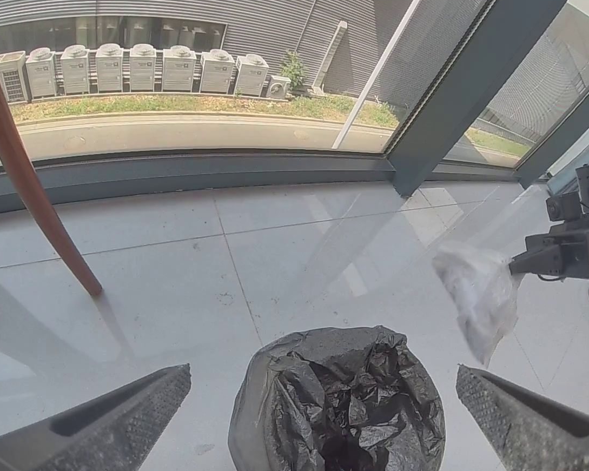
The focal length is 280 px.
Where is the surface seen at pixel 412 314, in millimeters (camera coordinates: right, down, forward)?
(304, 208, 678)

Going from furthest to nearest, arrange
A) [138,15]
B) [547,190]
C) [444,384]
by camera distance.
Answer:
1. [547,190]
2. [444,384]
3. [138,15]

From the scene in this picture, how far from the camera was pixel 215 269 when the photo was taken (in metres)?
0.582

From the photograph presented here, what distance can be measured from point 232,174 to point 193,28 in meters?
0.346

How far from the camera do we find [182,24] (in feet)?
1.426

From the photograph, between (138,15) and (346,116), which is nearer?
(138,15)

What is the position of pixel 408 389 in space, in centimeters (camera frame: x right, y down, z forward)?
(14.4, 20.0, 31.8)

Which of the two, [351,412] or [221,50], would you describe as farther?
[221,50]

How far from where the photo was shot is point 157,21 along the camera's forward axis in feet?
1.350

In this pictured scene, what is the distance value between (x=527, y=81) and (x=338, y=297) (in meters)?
1.307

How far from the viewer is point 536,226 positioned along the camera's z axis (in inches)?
55.22

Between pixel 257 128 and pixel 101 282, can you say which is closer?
pixel 101 282

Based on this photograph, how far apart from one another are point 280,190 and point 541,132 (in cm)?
184.2

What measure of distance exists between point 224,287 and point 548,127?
217.2cm

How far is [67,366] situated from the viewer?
376 mm

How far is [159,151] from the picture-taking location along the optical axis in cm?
63.9

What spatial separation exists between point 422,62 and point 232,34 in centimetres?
54.7

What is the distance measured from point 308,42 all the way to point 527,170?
2020mm

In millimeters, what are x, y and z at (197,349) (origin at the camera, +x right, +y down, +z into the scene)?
(-177, 204, 477)

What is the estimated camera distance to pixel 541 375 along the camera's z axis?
0.695 m

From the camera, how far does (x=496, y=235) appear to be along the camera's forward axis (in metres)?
1.106

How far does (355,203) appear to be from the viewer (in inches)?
34.13

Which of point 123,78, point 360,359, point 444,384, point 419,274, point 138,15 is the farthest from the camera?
point 419,274
